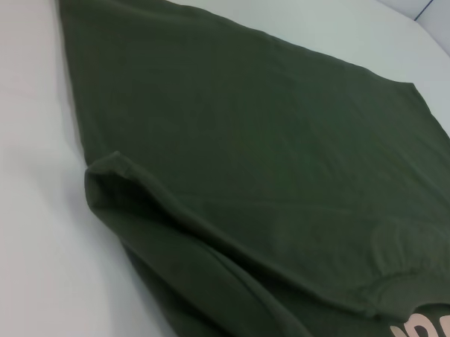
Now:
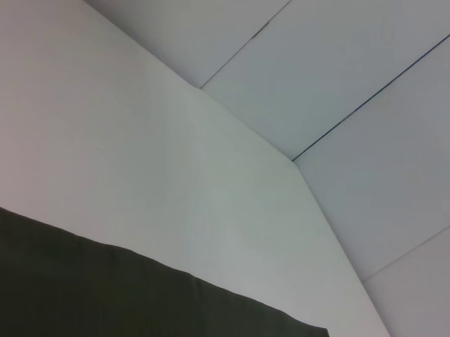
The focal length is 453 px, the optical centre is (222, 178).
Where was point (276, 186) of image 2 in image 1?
[402, 47]
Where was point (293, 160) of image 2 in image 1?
[416, 19]
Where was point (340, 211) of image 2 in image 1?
out of view
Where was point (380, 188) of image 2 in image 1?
out of view
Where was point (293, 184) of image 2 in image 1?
[421, 44]
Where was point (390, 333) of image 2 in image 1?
out of view
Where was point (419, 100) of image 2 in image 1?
out of view
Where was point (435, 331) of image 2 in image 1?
out of view
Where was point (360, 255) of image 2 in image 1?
out of view
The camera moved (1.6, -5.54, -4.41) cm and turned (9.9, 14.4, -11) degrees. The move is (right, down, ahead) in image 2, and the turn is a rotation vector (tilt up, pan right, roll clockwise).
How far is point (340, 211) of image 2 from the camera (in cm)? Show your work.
Match in image 1: out of view, so can't triangulate
Estimated depth ≈ 105.0 cm
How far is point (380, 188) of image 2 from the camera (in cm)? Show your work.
Match in image 1: out of view, so can't triangulate
Estimated depth ≈ 100.4 cm
